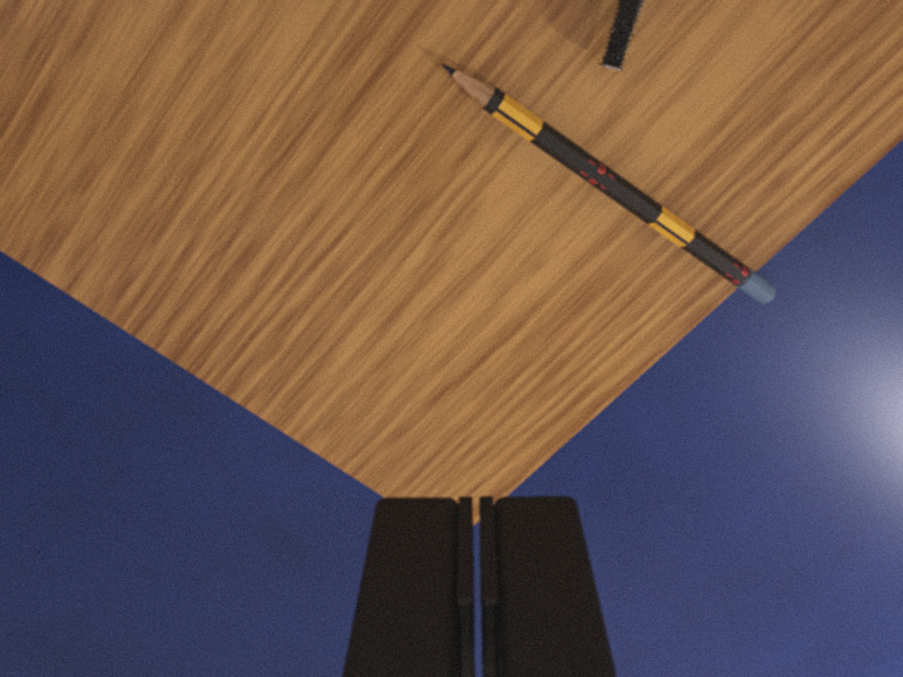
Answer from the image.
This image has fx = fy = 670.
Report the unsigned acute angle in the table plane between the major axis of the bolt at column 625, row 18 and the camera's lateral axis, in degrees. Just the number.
77
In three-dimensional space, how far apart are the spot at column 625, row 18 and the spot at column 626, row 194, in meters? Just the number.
0.052
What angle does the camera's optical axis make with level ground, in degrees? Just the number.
64
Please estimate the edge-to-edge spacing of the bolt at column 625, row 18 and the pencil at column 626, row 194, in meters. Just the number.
0.022
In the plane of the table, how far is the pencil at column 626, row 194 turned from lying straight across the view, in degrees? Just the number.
34
